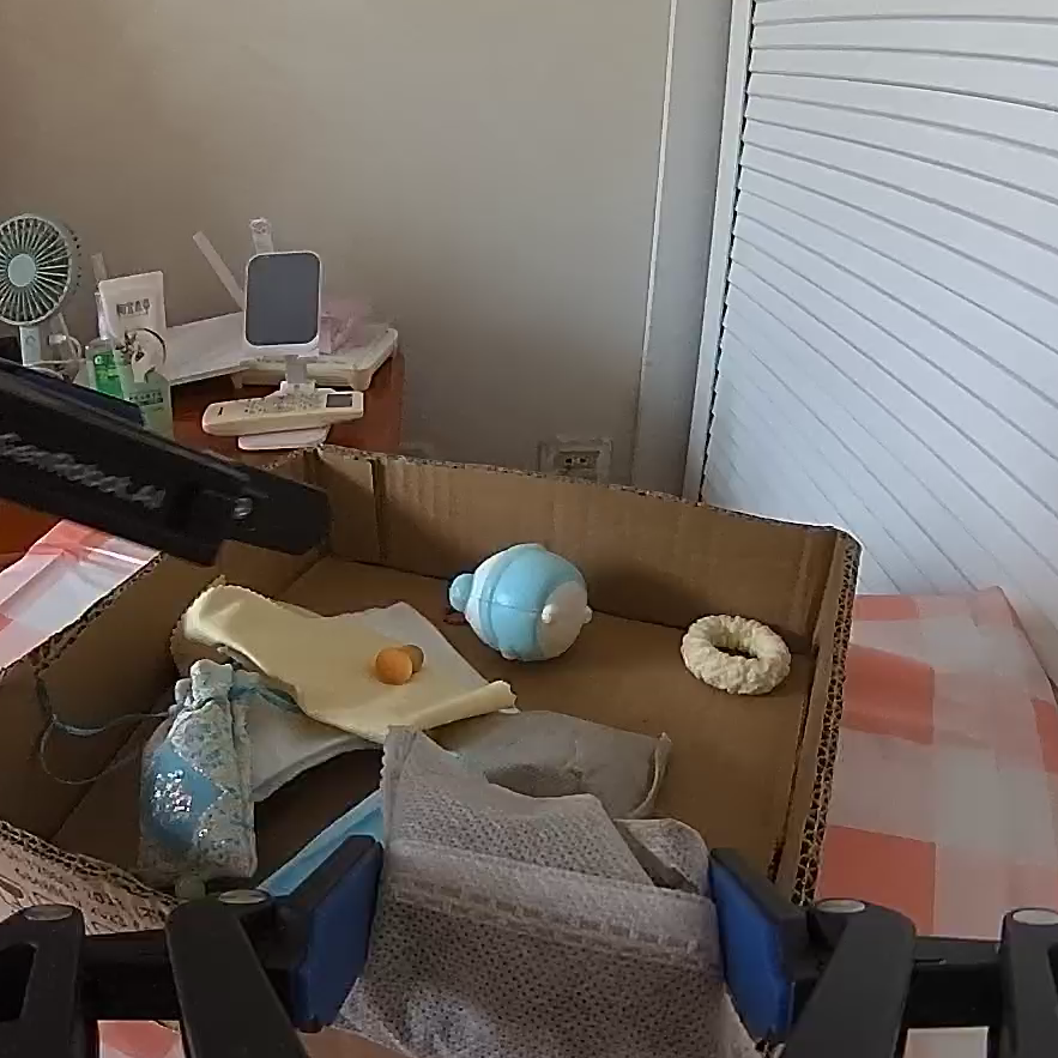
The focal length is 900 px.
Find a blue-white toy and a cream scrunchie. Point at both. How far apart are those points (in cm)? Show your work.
Blue-white toy: pixel (521, 600), depth ≈ 33.4 cm
Cream scrunchie: pixel (733, 654), depth ≈ 36.8 cm
Difference in the image plane ≈ 9.0 cm
Depth difference = 36.8 − 33.4 = 3.4 cm
Straight-line distance = √(difference in the image plane² + depth difference²) = √(9.0² + 3.4²) = 9.6 cm
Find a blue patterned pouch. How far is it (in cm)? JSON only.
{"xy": [198, 792], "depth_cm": 24.8}
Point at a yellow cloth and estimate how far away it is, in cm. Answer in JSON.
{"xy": [336, 660], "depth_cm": 30.2}
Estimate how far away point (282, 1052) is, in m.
0.070
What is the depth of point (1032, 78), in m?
0.335
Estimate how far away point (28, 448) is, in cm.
14.2
